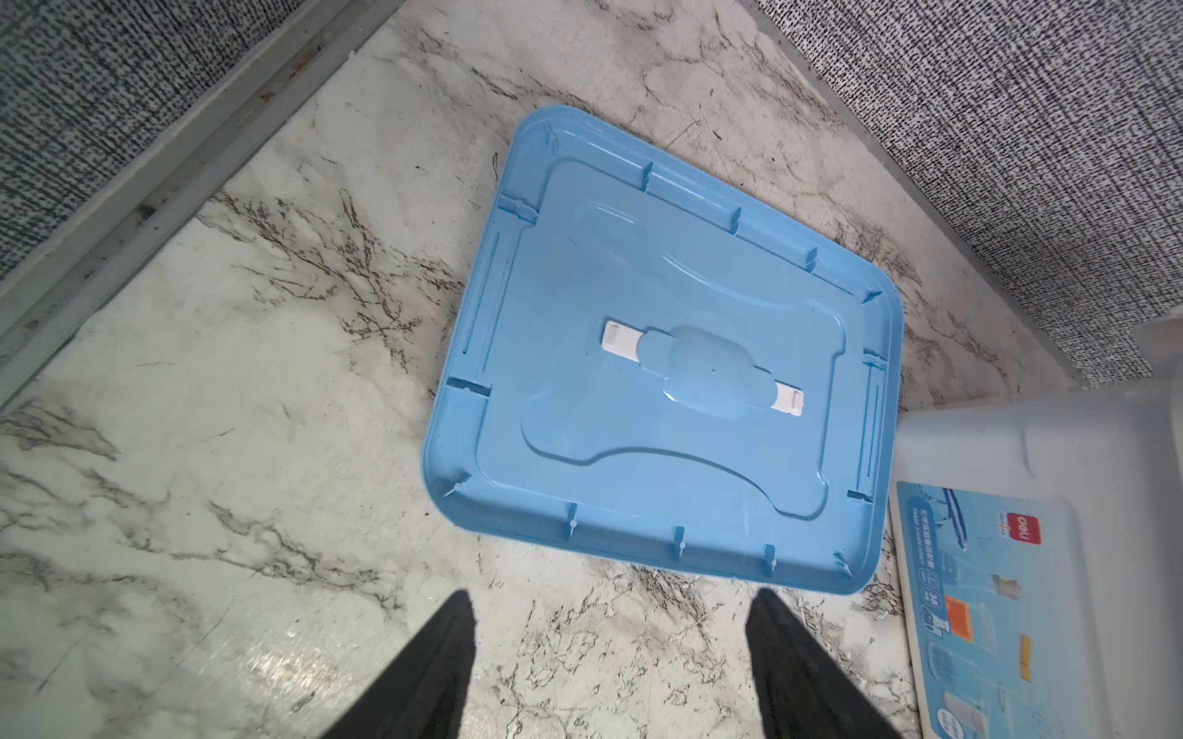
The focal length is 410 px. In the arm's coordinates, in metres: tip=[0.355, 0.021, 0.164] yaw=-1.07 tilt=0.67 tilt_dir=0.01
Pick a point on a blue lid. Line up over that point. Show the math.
Blue lid: at (672, 358)
Going straight down, the gripper lands at: (508, 504)
Error right in the picture ≈ 0.107 m
Error up in the picture ≈ 0.085 m
Picture right, in the arm's axes = (cos(yaw), sin(yaw)) = (cos(-1.07), sin(-1.07)) = (0.480, -0.877)
Picture up, in the arm's axes = (-sin(yaw), cos(yaw)) = (0.877, 0.480)
Move = error right × picture right + error up × picture up = 0.107 × (0.480, -0.877) + 0.085 × (0.877, 0.480) = (0.126, -0.053) m
New position = tip + move = (0.355, 0.021) + (0.126, -0.053) = (0.481, -0.032) m
Distance to move = √(0.126² + (-0.053)²) = 0.137 m
Lined up to begin with (within 0.02 m)? 0.137 ≥ 0.02, so no
